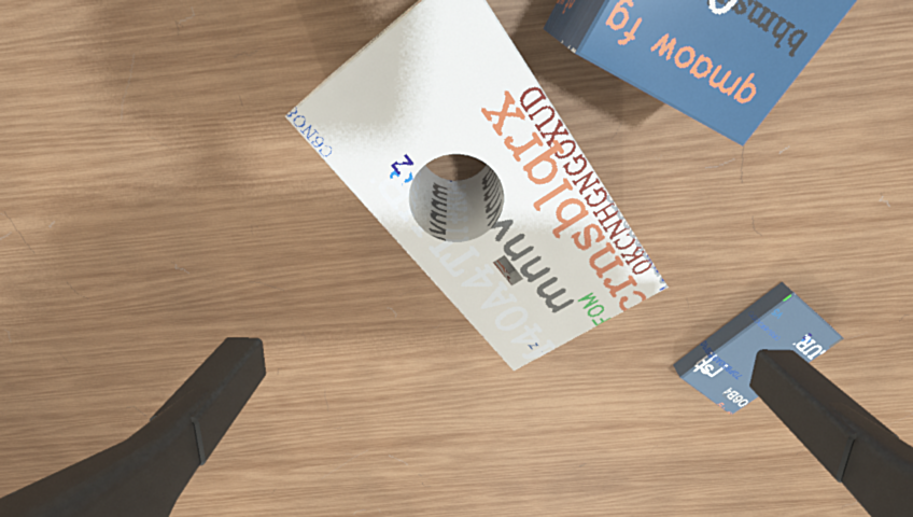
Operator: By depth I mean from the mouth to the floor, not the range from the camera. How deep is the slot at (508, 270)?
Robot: 0.7 centimetres
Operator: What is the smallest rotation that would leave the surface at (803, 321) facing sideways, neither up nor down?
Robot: 90 degrees
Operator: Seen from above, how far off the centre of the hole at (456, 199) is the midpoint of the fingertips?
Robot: 2.2 centimetres
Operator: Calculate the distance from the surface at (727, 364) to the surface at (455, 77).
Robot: 18.1 centimetres
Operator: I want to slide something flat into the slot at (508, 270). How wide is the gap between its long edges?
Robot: 0.4 centimetres
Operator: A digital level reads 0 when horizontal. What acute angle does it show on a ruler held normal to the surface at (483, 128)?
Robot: 90 degrees
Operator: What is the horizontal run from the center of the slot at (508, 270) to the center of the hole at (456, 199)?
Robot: 2.8 centimetres
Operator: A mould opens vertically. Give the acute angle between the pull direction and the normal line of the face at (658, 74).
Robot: 0 degrees
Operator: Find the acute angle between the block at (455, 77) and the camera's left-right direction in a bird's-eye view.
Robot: 54 degrees
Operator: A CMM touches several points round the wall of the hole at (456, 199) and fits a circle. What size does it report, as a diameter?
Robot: 2.7 centimetres
